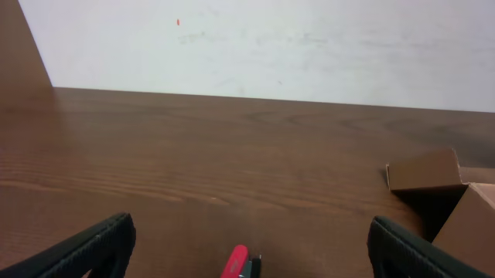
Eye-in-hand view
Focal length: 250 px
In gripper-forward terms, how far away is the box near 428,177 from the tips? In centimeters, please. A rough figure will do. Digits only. 16
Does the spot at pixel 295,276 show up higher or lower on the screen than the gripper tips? lower
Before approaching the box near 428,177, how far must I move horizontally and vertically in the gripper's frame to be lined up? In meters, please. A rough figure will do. right: 0.20 / down: 0.09
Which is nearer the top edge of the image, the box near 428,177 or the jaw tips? the box near 428,177
